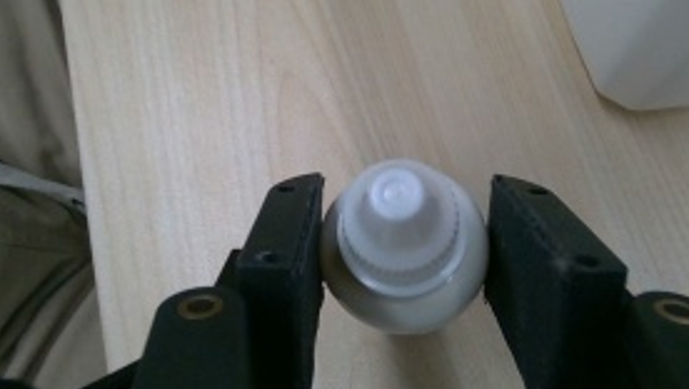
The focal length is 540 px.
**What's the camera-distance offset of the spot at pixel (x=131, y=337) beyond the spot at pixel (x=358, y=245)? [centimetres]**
6.5 cm farther.

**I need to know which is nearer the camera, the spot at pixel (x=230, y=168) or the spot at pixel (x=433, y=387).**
The spot at pixel (x=433, y=387) is closer to the camera.

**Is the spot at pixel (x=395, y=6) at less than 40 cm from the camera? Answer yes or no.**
yes

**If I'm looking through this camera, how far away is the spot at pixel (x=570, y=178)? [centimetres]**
Its depth is about 14.7 cm.

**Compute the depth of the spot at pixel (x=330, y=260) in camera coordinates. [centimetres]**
9.3 cm from the camera.

